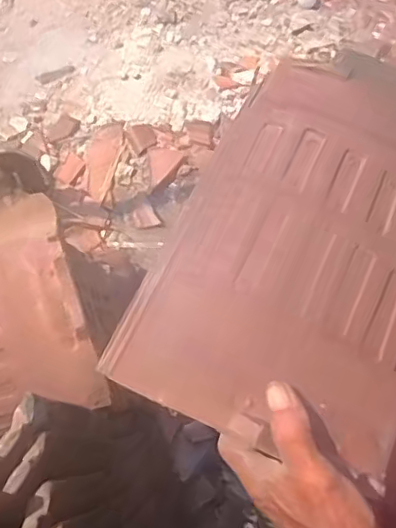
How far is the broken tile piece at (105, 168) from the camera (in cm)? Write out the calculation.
Edge pixels: (118, 123), (94, 201)
True size ≈ 22.0 cm
Size in the image = √((118 − 94)² + (201 − 123)²) = 82 px
Focal length ≈ 580 px
Depth = focal length × true size / size in the image = 580 × 22.0 / 82 = 155.6 cm
